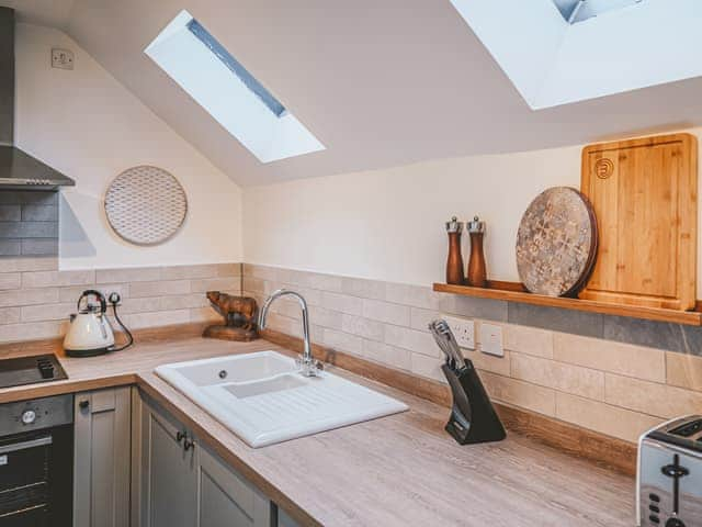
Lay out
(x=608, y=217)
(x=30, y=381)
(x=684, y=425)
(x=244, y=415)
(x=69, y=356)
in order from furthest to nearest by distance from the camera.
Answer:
1. (x=69, y=356)
2. (x=30, y=381)
3. (x=244, y=415)
4. (x=608, y=217)
5. (x=684, y=425)

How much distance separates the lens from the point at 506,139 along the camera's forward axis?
1.54 m

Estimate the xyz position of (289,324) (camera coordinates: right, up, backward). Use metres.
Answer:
(-0.30, -0.29, -2.63)

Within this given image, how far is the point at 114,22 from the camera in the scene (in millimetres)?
2262

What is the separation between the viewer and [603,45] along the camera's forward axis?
4.26 ft

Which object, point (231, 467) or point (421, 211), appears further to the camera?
point (421, 211)

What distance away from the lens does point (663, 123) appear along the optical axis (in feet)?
3.99

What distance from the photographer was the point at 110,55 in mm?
2521

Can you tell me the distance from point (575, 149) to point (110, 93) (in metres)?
2.24

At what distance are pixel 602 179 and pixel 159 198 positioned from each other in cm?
217

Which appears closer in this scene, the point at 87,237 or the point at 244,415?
the point at 244,415

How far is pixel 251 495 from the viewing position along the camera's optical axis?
140 centimetres

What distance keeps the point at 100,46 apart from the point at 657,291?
2460 mm

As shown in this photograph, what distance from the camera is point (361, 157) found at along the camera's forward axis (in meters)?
2.05

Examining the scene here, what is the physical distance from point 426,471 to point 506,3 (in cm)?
115

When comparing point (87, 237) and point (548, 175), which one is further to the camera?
point (87, 237)

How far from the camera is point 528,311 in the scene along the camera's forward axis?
154cm

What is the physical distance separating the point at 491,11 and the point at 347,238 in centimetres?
111

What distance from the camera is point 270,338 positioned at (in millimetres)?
2771

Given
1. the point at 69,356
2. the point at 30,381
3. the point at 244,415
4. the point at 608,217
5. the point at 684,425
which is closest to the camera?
the point at 684,425

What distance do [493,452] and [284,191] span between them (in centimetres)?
165

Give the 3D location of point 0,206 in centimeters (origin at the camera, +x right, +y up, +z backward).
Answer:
(-153, 25, -240)

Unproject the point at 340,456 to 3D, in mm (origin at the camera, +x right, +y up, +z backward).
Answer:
(-27, -498, -1421)
